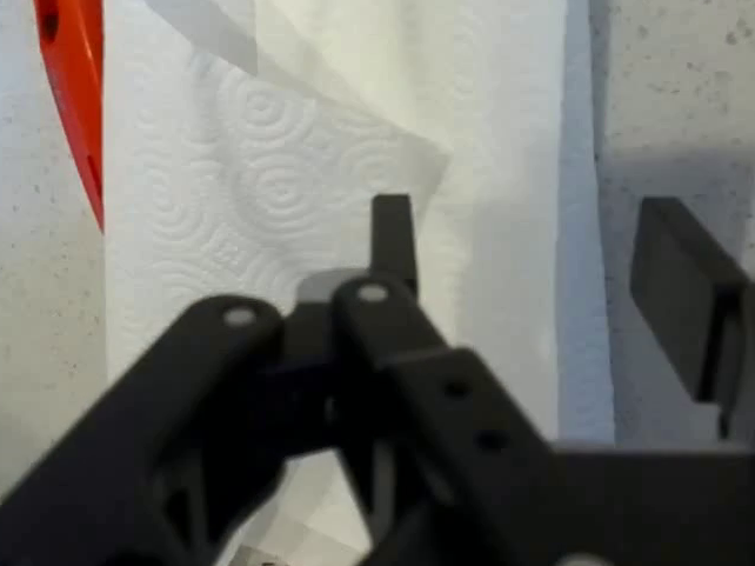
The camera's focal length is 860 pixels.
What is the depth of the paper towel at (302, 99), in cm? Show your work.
Actual size ≈ 13.5 cm
Edge pixels: (105, 110), (588, 84)
Size in the image = √((588 - 105)² + (110 - 84)²) = 484 px
Depth = focal length × actual size / size in the image = 860 × 13.5 / 484 = 24.0 cm
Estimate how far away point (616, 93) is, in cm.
22.9
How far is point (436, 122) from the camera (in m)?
0.239
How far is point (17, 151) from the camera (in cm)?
41.7
